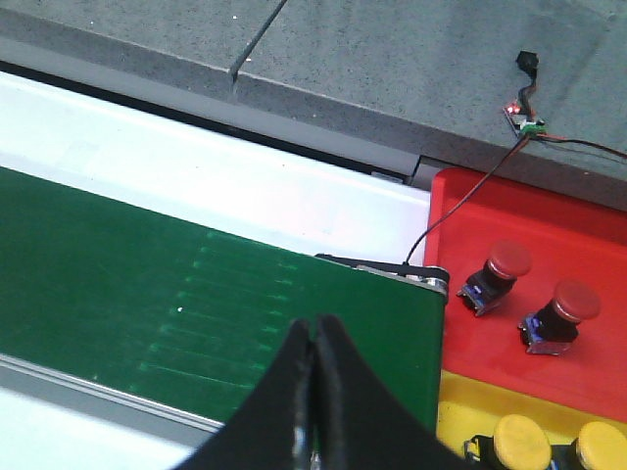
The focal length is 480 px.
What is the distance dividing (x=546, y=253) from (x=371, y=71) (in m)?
0.28

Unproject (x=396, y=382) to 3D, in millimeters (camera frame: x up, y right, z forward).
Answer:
(-112, 60, 342)

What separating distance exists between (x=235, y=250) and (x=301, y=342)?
0.30 metres

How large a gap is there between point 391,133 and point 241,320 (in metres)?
0.27

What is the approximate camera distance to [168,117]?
60.2cm

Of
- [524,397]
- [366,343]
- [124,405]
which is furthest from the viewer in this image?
[524,397]

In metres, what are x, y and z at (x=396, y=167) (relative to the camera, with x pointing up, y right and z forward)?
(0.066, 0.102, 0.572)

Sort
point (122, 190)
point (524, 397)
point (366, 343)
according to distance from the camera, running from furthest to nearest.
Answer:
point (122, 190) → point (524, 397) → point (366, 343)

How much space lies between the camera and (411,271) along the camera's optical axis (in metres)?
0.41

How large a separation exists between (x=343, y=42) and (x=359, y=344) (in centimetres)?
38.5

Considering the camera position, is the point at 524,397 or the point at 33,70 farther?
the point at 33,70

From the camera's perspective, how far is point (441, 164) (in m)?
0.55

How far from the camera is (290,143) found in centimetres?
58.5

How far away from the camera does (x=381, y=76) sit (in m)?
0.55

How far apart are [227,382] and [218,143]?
334mm

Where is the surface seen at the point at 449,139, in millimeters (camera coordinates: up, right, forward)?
(88, 145, 507)

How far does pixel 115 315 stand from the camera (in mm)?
344

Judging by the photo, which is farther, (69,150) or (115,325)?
(69,150)

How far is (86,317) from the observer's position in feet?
1.12

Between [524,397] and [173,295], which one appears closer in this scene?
[173,295]

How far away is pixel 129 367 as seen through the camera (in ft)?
1.06

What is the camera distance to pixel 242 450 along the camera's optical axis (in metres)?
0.07

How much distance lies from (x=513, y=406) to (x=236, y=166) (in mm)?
370
